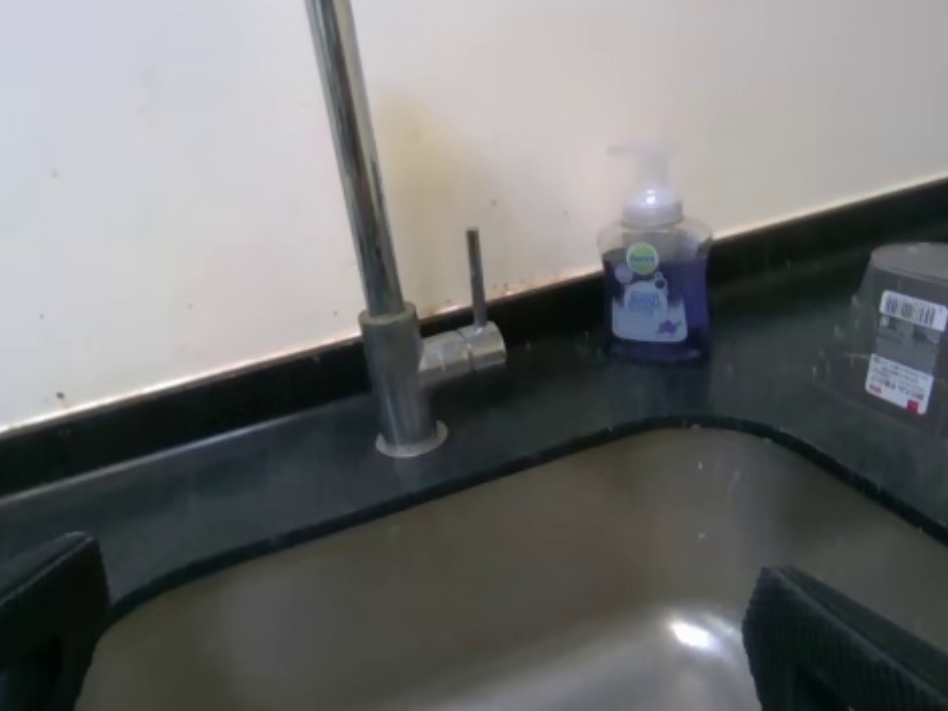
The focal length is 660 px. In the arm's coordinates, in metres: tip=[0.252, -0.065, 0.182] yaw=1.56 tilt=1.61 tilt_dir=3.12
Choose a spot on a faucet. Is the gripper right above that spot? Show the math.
Faucet: at (368, 207)
Where the gripper would land: below the picture
Gap right in the picture ≈ -0.043 m
Gap up in the picture ≈ 0.317 m
Picture right, in the arm's axes = (cos(yaw), sin(yaw)) = (cos(1.56), sin(1.56)) = (0.011, 1.000)
Picture up, in the arm's axes = (-sin(yaw), cos(yaw)) = (-1.000, 0.011)
Move = gap right × picture right + gap up × picture up = -0.043 × (0.011, 1.000) + 0.317 × (-1.000, 0.011) = (-0.317, -0.040) m
Target = tip + move = (0.252, -0.065) + (-0.317, -0.040) = (-0.065, -0.105) m
Length of the move = √((-0.317)² + (-0.040)²) = 0.320 m
Lined up (within 0.02 m)? 0.320 ≥ 0.02, so no
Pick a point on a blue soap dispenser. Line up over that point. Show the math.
Blue soap dispenser: at (653, 277)
Where the gripper would land: below the picture
Gap right in the picture ≈ 0.141 m
Gap up in the picture ≈ 0.399 m
Picture right, in the arm's axes = (cos(yaw), sin(yaw)) = (cos(1.56), sin(1.56)) = (0.011, 1.000)
Picture up, in the arm's axes = (-sin(yaw), cos(yaw)) = (-1.000, 0.011)
Move = gap right × picture right + gap up × picture up = 0.141 × (0.011, 1.000) + 0.399 × (-1.000, 0.011) = (-0.397, 0.145) m
Target = tip + move = (0.252, -0.065) + (-0.397, 0.145) = (-0.145, 0.080) m
Length of the move = √((-0.397)² + 0.145²) = 0.423 m
Lined up before moving (within 0.02 m)? 0.423 ≥ 0.02, so no
